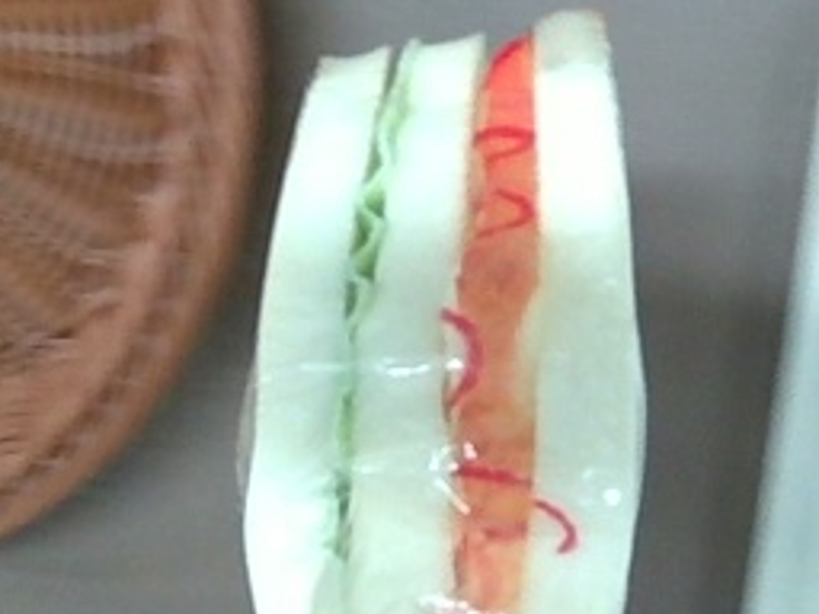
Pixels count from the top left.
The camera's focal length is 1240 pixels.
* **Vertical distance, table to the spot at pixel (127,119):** 16 mm
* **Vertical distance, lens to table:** 353 mm
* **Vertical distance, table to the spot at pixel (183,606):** 0 mm
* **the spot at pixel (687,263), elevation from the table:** 0 mm
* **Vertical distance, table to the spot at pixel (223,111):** 60 mm
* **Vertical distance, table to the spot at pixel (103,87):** 16 mm
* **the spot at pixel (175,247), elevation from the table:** 57 mm
